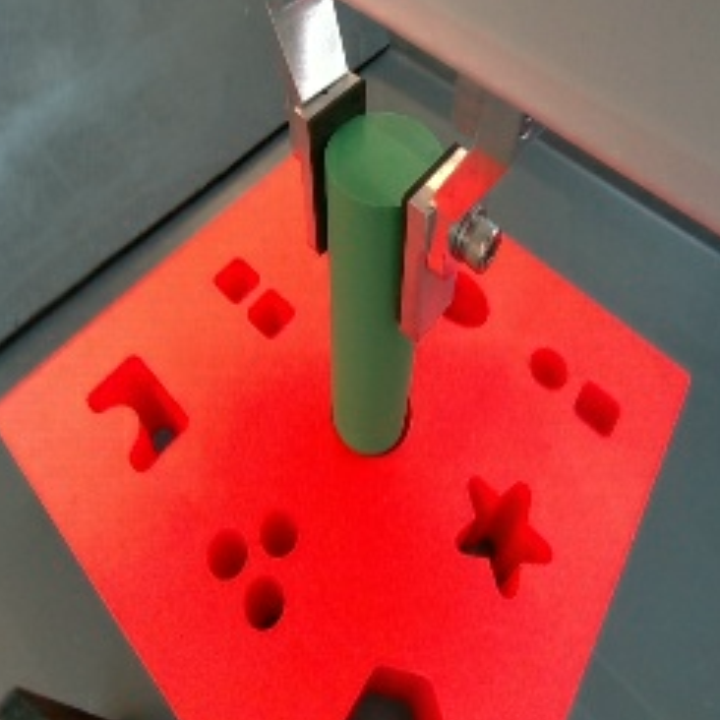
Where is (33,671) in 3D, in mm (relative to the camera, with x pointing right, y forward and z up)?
(-140, 193, -100)

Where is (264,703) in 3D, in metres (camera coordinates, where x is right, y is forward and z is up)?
(-0.032, 0.149, -0.085)

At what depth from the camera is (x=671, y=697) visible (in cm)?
20.5

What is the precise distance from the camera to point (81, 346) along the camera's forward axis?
0.21 meters

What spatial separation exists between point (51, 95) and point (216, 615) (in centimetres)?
26.0

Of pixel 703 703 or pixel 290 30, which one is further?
pixel 703 703

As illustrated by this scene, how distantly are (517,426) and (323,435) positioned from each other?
86 mm

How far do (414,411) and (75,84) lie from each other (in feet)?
0.86

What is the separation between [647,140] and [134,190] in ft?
1.00

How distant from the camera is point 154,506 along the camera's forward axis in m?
0.18

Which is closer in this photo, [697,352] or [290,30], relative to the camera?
[290,30]

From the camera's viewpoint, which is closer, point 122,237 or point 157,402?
point 157,402

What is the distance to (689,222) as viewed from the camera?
0.34 metres

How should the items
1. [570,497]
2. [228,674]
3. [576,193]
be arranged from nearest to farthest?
[228,674] → [570,497] → [576,193]

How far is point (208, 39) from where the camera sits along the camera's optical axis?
332 mm

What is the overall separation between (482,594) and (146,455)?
146mm

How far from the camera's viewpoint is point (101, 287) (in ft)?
0.93

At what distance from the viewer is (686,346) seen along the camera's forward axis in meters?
0.30

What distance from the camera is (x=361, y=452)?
190 millimetres

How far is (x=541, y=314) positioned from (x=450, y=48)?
173mm

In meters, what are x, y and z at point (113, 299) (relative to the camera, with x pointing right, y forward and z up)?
(-0.153, 0.281, 0.028)

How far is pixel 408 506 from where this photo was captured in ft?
0.60

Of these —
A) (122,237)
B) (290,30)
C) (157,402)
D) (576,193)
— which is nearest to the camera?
(290,30)
